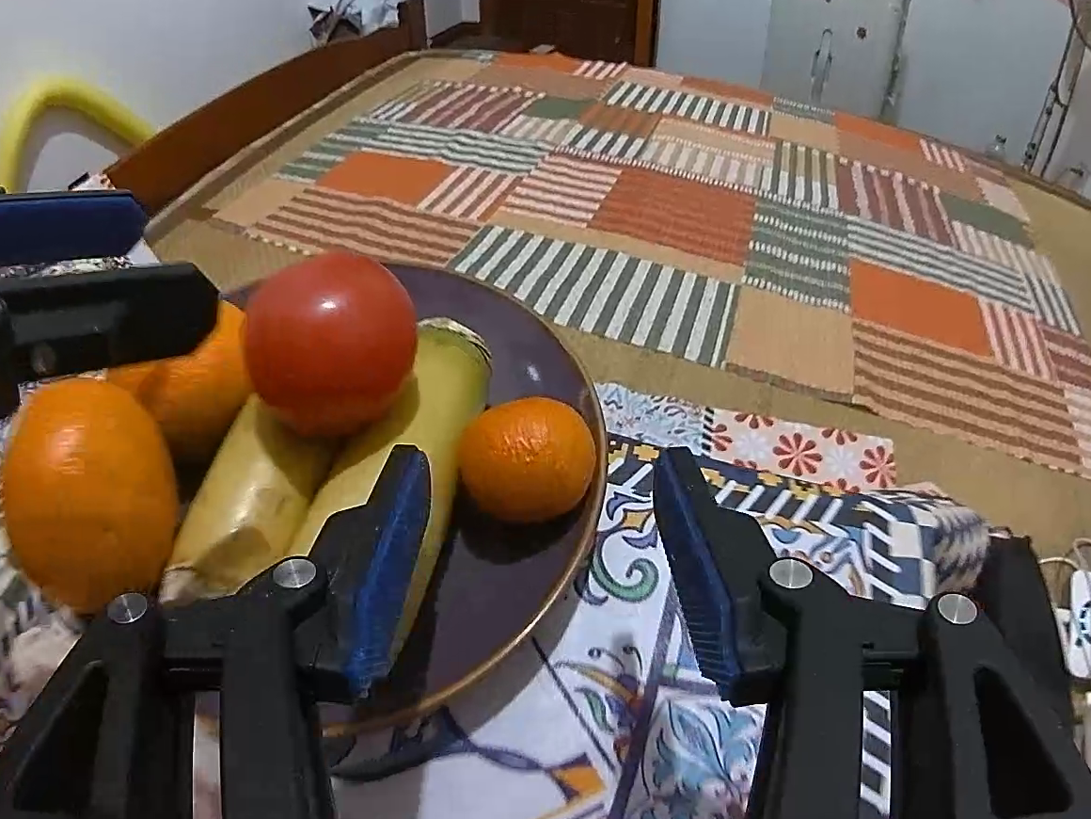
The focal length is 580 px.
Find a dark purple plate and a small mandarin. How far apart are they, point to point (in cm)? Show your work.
Dark purple plate: pixel (545, 376), depth ≈ 20.3 cm
Small mandarin: pixel (527, 458), depth ≈ 14.7 cm
Offset in the image plane ≈ 1.7 cm
Depth offset = 20.3 - 14.7 = 5.6 cm
Distance = sqrt(offset in the image plane^2 + depth offset^2) = sqrt(1.7^2 + 5.6^2) = 5.9 cm
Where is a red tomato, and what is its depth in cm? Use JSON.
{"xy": [331, 338], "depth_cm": 13.7}
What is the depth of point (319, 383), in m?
0.14
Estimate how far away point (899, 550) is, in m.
0.16
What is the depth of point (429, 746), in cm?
12.7
